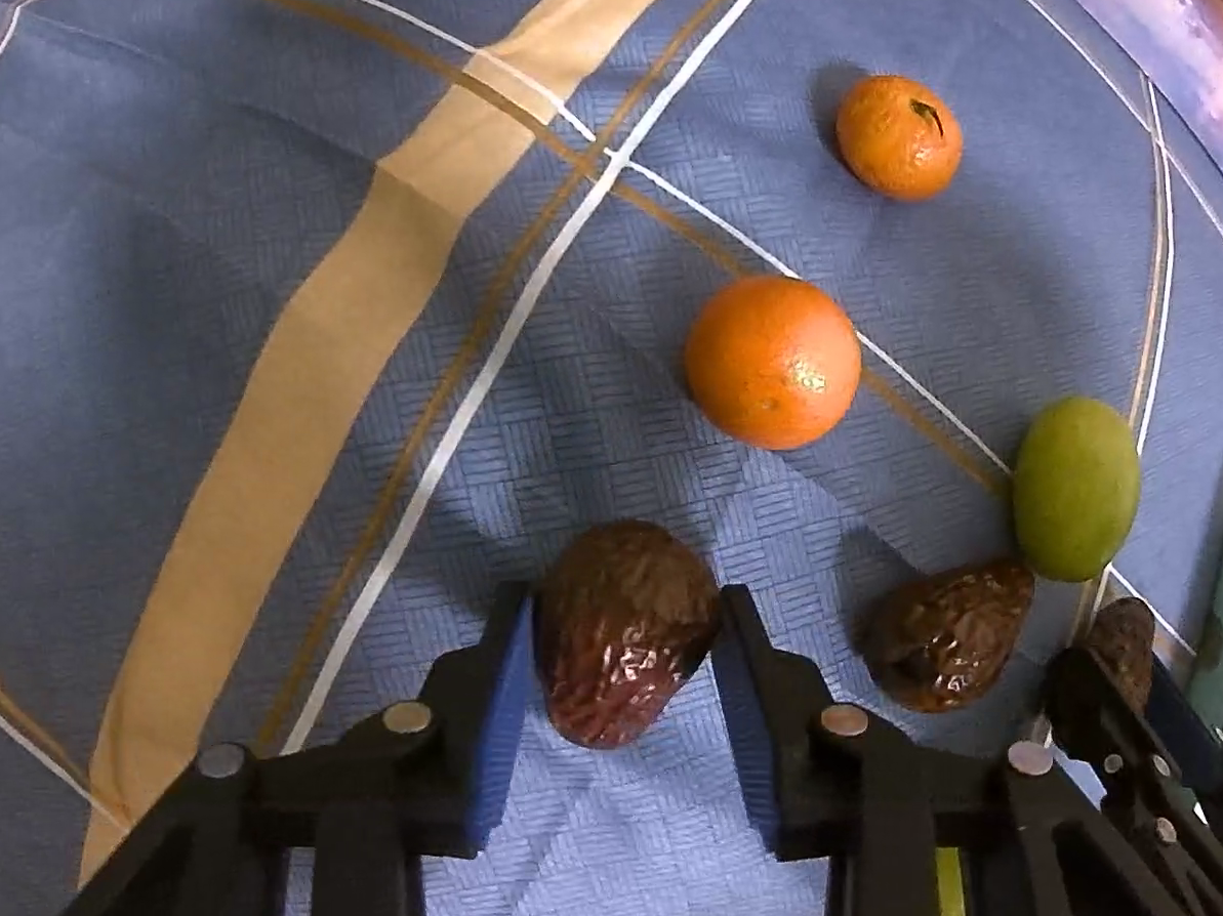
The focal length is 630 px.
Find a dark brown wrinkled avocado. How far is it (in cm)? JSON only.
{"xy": [626, 601], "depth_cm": 10.5}
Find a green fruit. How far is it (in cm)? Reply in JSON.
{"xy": [1076, 482], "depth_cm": 12.6}
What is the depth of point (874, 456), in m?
0.145
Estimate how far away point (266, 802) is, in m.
0.061
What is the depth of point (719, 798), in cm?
12.7
